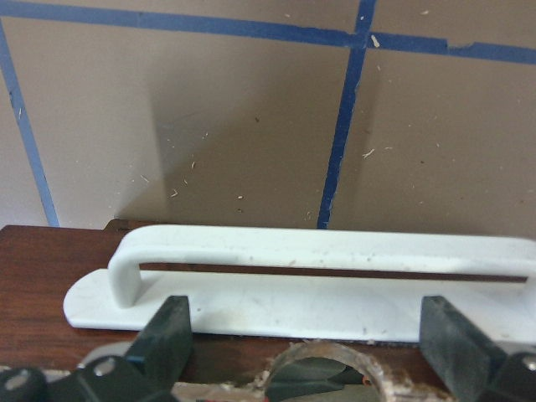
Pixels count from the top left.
<question>What's the distance to the white bar handle at (318,250) from the camera position (centimeters)? Roughly is fine.</question>
<answer>Approximately 15 cm.</answer>
<question>Teleop check: in the wrist view, should I jog up or down to line up with the white bar handle at (318,250), and how far (centimeters)? Roughly is fine.</question>
<answer>Up: 2 cm.</answer>
